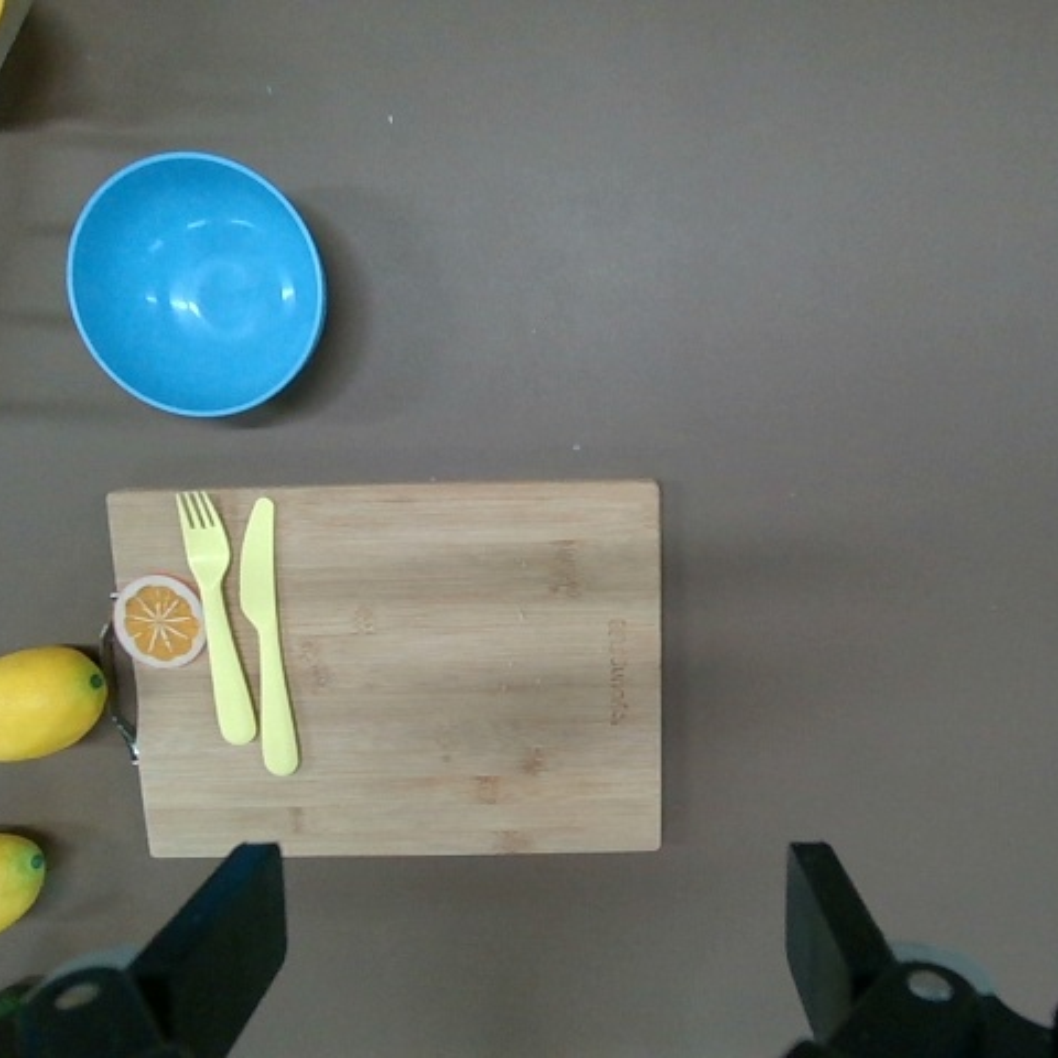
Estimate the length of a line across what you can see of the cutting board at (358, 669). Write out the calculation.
True size ≈ 32.3 cm
Endpoints: (135, 672), (659, 666)
Apparent size = √((659 - 135)² + (672 - 666)²) = 524 px
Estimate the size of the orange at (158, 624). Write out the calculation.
True size ≈ 5.6 cm
Endpoints: (158, 576), (158, 666)
Apparent size = 666 - 576 = 90 px
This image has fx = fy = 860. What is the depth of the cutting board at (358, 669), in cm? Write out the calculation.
Distance = focal length × true size / apparent size = 860 × 32.3 / 524 = 53.0 cm
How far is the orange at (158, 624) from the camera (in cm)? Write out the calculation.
Distance = focal length × true size / apparent size = 860 × 5.6 / 90 = 53.5 cm
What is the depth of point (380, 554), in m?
0.513
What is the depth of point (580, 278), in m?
0.499
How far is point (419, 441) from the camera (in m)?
0.515
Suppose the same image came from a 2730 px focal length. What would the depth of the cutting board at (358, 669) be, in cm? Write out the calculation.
Distance = focal length × true size / apparent size = 2730 × 32.3 / 524 = 168.3 cm
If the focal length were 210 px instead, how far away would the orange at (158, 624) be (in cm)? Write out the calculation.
Distance = focal length × true size / apparent size = 210 × 5.6 / 90 = 13.1 cm
